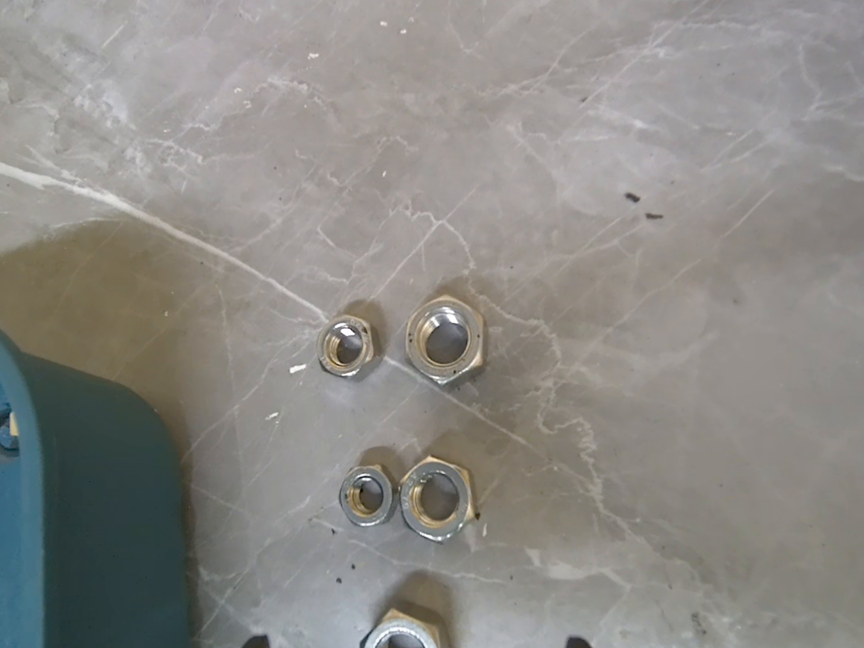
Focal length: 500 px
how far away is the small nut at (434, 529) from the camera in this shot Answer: 0.146 m
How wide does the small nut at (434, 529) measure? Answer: 0.023 m
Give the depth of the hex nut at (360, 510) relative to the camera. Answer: 0.157 m
